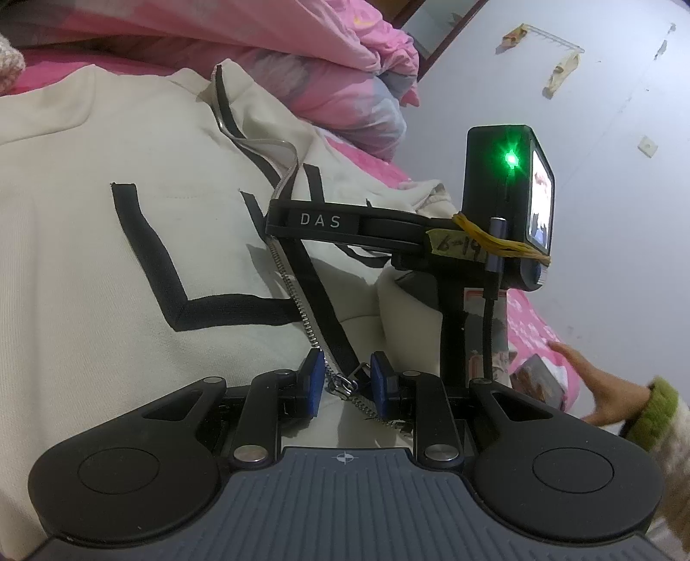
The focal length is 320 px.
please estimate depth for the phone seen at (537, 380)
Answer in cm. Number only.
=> 31.5
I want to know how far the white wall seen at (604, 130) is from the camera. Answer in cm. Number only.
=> 101.6
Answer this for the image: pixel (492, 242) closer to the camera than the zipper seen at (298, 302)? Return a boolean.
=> True
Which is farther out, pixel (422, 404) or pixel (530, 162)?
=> pixel (530, 162)
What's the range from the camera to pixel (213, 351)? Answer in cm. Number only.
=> 11.5
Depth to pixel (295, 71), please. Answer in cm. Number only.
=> 53.9
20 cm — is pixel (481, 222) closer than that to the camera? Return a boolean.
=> True
